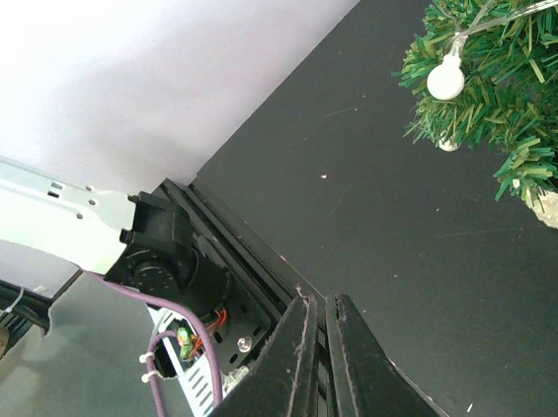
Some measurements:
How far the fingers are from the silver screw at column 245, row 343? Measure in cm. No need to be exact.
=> 33 cm
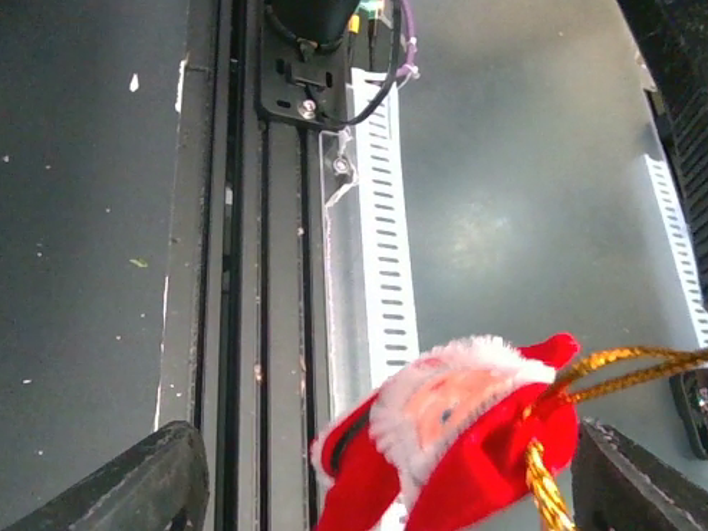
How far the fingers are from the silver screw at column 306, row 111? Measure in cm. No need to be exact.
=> 36 cm
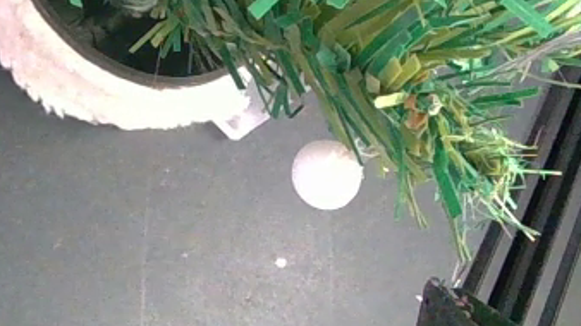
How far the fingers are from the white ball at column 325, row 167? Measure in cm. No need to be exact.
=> 22 cm
